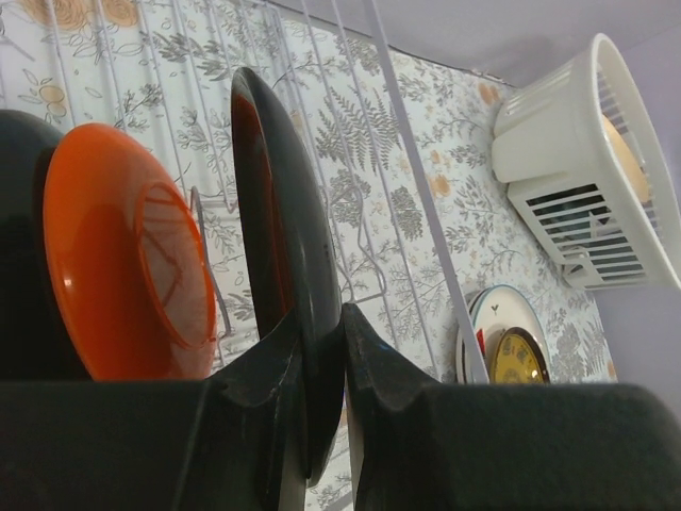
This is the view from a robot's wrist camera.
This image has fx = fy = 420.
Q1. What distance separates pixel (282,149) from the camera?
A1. The camera is 0.127 meters from pixel (282,149).

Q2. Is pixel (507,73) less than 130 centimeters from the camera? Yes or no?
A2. yes

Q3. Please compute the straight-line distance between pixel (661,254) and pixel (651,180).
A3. Around 0.280 meters.

